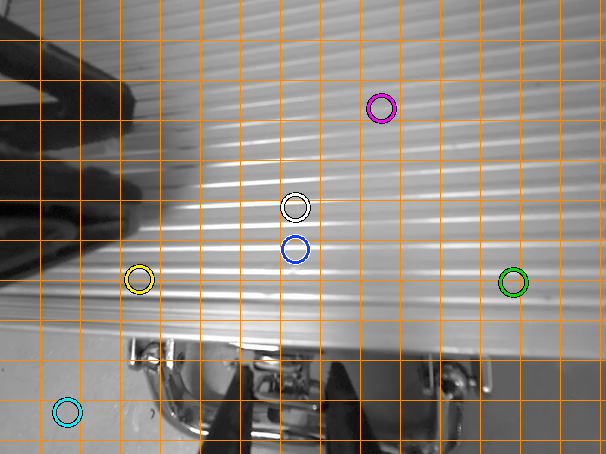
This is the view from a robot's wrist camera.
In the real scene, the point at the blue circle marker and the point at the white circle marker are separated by 1.0cm, point to point.
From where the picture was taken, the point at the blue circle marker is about 9.0cm away.
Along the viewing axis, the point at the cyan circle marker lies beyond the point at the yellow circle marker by 5.5cm.
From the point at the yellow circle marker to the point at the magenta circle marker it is 8.2cm.
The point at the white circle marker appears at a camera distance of 9.2cm.
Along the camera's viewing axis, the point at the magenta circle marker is 9.2cm out.
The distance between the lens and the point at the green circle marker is 8.1cm.
